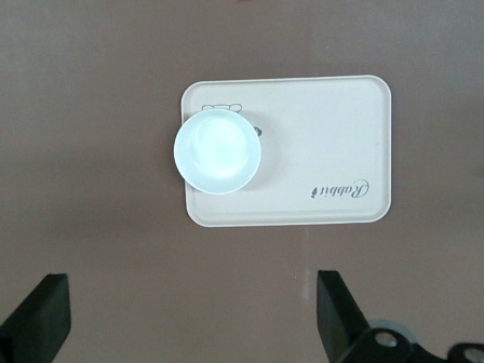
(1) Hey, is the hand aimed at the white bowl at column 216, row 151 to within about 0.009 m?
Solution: no
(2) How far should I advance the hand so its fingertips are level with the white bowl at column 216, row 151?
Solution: About 0.448 m.
